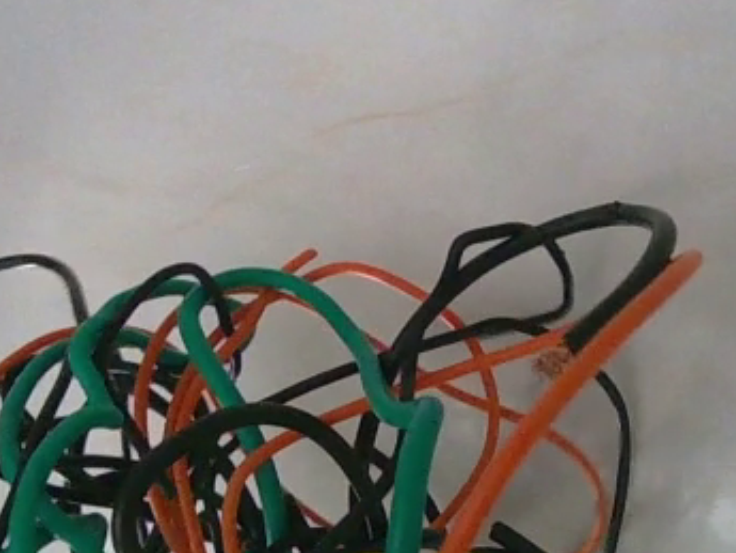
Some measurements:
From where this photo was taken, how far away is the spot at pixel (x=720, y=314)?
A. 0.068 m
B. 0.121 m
B. 0.121 m
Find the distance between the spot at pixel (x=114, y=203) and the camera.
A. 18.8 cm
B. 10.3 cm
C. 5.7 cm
A. 18.8 cm
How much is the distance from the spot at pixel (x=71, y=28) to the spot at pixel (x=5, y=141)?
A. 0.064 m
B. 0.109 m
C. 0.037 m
C. 0.037 m
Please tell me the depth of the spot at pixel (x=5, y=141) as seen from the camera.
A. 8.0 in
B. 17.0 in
A. 8.0 in
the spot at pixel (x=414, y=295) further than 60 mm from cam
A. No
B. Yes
B. Yes
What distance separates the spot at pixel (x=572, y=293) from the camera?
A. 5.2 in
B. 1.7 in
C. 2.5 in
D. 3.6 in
A. 5.2 in
